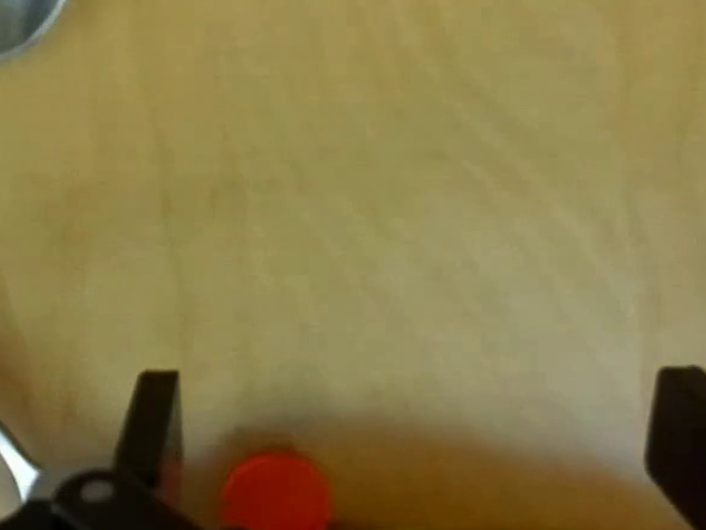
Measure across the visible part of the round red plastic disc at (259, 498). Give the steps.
Actual size ≈ 3.2 cm
Edges: (220, 498), (330, 498)
Size in pixels = 330 − 220 = 110 px
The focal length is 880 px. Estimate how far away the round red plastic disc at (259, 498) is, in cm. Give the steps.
Depth = focal length × actual size / size in pixels = 880 × 3.2 / 110 = 25.6 cm
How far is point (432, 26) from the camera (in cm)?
21.6
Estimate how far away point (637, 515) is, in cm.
25.0
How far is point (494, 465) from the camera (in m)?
0.249
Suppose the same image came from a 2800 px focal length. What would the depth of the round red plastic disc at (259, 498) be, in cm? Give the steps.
Depth = focal length × actual size / size in pixels = 2800 × 3.2 / 110 = 81.5 cm
